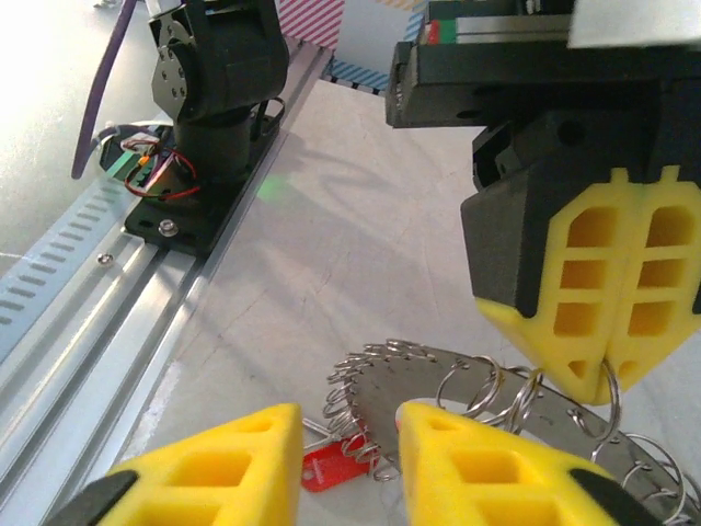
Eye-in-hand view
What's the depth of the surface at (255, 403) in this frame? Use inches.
10.6
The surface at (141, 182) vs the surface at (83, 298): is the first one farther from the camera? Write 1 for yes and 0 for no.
1
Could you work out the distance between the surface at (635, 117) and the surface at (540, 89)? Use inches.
0.9
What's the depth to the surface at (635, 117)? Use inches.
3.7
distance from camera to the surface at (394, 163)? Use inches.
18.0
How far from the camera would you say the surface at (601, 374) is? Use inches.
4.3
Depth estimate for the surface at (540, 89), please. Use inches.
3.6
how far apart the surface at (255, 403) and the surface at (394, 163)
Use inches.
11.5
